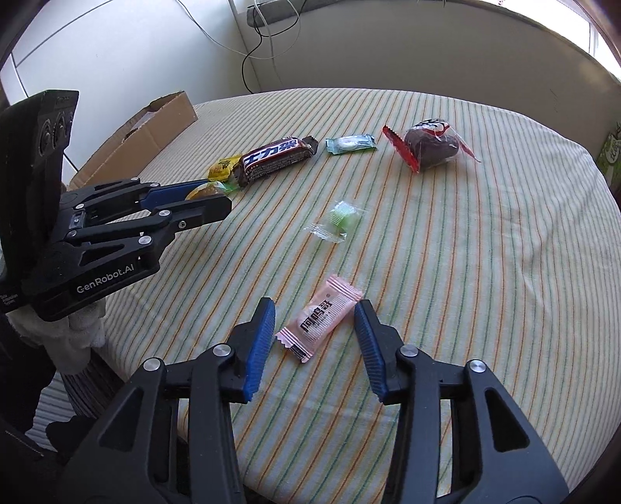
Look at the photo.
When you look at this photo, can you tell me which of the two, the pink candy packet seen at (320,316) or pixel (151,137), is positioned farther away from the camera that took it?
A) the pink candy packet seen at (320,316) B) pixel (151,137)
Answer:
B) pixel (151,137)
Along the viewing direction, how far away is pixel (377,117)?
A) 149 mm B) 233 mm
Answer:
B) 233 mm
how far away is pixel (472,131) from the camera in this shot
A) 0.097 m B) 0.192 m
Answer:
B) 0.192 m
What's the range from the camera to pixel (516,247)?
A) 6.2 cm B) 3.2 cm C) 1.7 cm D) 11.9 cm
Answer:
D) 11.9 cm
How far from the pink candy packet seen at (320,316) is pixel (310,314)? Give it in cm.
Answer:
0.5 cm
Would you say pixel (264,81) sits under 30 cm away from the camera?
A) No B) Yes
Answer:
A) No
